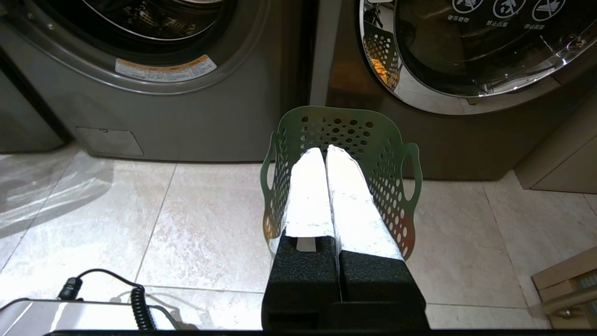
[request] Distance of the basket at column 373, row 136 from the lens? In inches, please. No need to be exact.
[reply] approx. 31 inches
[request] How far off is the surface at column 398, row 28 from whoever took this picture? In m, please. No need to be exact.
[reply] approx. 0.62 meters
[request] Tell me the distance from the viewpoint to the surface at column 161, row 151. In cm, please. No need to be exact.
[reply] approx. 95 centimeters
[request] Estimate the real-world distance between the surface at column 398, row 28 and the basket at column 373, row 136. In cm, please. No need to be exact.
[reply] approx. 26 centimeters
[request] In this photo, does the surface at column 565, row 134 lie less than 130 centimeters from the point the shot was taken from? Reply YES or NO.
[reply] YES
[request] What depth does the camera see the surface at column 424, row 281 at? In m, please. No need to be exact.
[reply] approx. 0.81 meters
